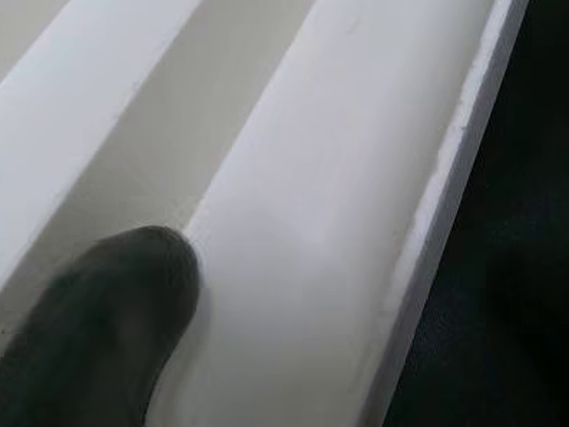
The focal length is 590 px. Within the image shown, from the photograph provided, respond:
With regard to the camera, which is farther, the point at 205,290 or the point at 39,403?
the point at 205,290

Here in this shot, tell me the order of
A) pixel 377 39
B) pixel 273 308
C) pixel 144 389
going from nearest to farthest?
pixel 144 389, pixel 273 308, pixel 377 39

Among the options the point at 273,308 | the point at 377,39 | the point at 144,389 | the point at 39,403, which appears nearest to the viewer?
the point at 39,403

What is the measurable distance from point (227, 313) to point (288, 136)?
0.156 feet

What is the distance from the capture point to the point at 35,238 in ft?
0.310

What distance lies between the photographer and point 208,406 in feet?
0.339

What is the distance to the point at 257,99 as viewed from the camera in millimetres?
147

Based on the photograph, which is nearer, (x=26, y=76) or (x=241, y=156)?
(x=241, y=156)

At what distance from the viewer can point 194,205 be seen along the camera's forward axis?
134 millimetres

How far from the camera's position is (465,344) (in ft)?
0.313

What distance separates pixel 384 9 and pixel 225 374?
103 mm

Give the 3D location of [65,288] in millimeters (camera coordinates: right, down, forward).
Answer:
(-25, 9, 68)

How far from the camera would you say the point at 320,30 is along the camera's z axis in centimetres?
15.7

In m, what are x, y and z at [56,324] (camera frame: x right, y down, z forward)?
(-0.025, 0.012, 0.064)

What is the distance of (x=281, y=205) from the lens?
130mm

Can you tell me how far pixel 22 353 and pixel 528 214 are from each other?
3.13 inches

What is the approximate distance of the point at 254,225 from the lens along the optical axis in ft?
0.420

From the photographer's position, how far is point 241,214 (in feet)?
0.429

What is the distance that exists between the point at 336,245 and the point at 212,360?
0.108 ft

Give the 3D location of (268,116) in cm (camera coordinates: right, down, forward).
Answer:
(-0.4, -2.4, 14.4)

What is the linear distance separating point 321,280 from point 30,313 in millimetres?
59

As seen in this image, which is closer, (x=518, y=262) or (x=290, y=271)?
(x=518, y=262)

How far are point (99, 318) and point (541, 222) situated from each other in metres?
0.069
